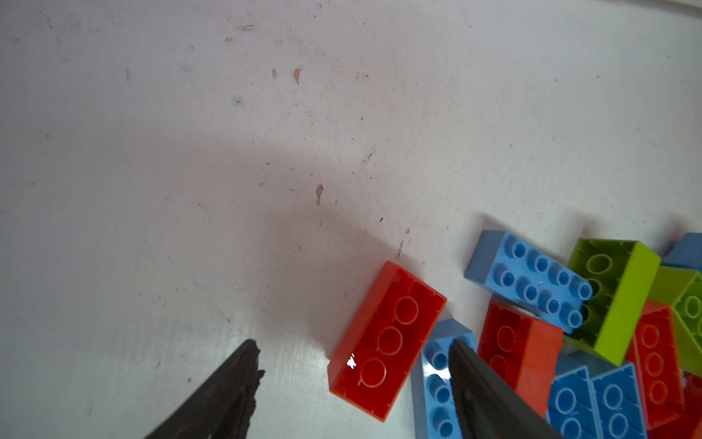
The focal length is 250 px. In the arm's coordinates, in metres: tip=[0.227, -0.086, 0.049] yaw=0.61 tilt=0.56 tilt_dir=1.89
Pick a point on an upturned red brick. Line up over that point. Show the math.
Upturned red brick: at (383, 342)
Spot straight below the gripper: (336, 317)
Offset right in the picture: about 0.023 m
Offset up in the picture: about -0.009 m
Picture right, in the arm's axes = (cos(yaw), sin(yaw)) = (cos(0.61), sin(0.61)) = (0.820, 0.573)
Picture up, in the arm's axes = (-sin(yaw), cos(yaw)) = (-0.573, 0.820)
Move = offset right * picture right + offset up * picture up = 0.023 * (0.820, 0.573) + (-0.009) * (-0.573, 0.820) = (0.024, 0.006) m
Goal = tip + move = (0.227, -0.086) + (0.024, 0.006) = (0.251, -0.080) m
Distance to move = sqrt(0.024^2 + 0.006^2) = 0.025 m
Lined up before moving (within 0.02 m)? 0.025 >= 0.02, so no
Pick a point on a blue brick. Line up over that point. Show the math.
Blue brick: at (437, 379)
Spot straight below the gripper: (336, 317)
Offset right in the picture: about 0.053 m
Offset up in the picture: about -0.030 m
Picture right, in the arm's axes = (cos(yaw), sin(yaw)) = (cos(0.61), sin(0.61)) = (0.820, 0.573)
Picture up, in the arm's axes = (-sin(yaw), cos(yaw)) = (-0.573, 0.820)
Move = offset right * picture right + offset up * picture up = 0.053 * (0.820, 0.573) + (-0.030) * (-0.573, 0.820) = (0.061, 0.006) m
Goal = tip + move = (0.227, -0.086) + (0.061, 0.006) = (0.288, -0.080) m
Distance to move = sqrt(0.061^2 + 0.006^2) = 0.061 m
Lined up before moving (within 0.02 m)? 0.061 >= 0.02, so no
